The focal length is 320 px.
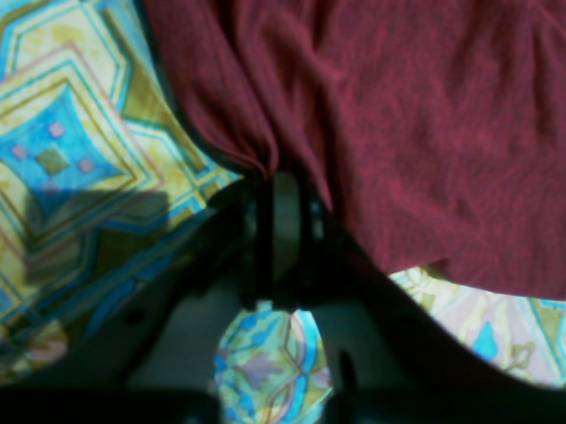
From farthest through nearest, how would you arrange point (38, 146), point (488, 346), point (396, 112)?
1. point (488, 346)
2. point (396, 112)
3. point (38, 146)

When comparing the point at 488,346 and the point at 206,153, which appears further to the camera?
the point at 488,346

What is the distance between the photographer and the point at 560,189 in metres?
0.144

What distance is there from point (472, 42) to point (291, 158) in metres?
0.086

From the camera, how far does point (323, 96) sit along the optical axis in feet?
0.365

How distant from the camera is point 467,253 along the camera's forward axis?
13.5 cm

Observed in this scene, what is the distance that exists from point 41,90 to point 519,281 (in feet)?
0.663

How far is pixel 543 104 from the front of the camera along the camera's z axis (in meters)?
0.134

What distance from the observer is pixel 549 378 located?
0.543 ft

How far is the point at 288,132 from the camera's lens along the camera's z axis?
0.359ft

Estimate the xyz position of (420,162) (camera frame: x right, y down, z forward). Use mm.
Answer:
(53, -19, 125)

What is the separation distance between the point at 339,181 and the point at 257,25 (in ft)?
0.196

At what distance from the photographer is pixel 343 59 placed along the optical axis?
0.115 meters

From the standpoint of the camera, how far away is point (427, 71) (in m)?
0.123

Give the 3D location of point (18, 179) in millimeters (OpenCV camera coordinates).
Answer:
(-84, -10, 100)

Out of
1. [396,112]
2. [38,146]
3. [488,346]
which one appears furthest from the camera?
[488,346]

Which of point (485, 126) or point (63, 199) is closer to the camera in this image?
point (63, 199)

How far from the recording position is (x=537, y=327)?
0.527ft

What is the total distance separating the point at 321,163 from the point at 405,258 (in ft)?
0.166

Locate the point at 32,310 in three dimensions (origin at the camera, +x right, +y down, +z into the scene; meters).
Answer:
(-0.084, 0.033, 0.105)

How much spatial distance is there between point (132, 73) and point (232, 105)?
0.115 ft

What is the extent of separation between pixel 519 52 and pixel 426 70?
41 mm
